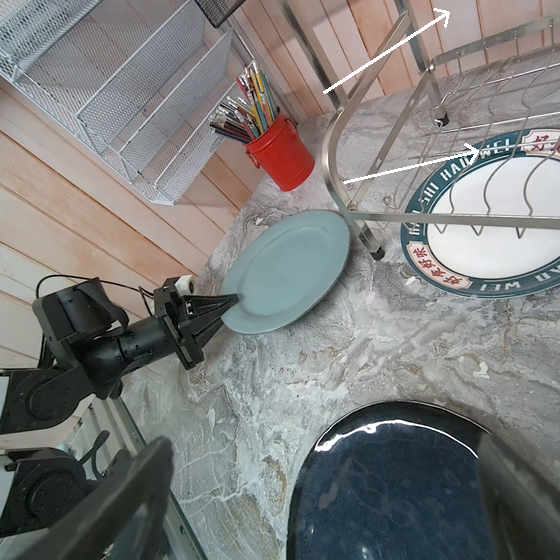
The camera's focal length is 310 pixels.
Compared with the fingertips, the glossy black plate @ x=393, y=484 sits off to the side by 5.7 centimetres right.
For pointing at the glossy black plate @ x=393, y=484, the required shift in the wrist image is down.
